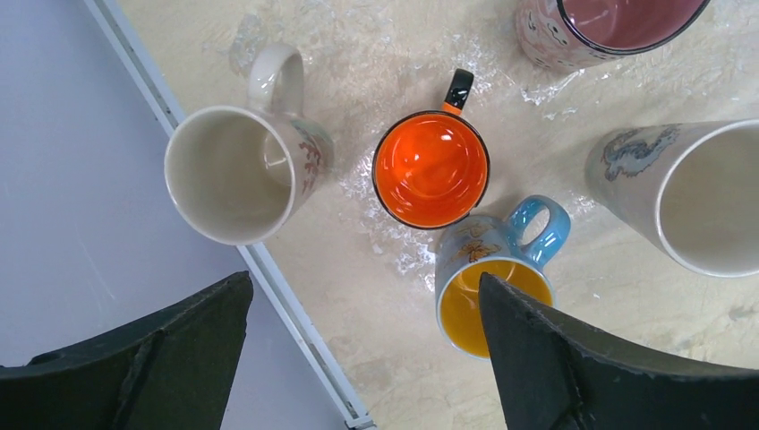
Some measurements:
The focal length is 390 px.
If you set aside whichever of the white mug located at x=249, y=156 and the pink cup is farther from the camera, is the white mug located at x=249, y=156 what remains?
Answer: no
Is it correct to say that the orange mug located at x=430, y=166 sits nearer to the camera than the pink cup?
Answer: no
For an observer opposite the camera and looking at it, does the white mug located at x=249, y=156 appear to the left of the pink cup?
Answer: no
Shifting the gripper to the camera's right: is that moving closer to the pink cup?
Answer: yes
